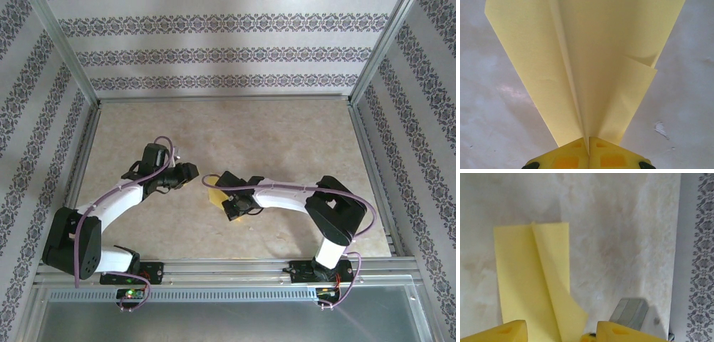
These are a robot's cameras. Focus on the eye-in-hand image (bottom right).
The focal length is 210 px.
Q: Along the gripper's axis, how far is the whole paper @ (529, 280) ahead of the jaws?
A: 113 millimeters more.
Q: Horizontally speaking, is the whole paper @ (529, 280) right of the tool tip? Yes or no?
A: no
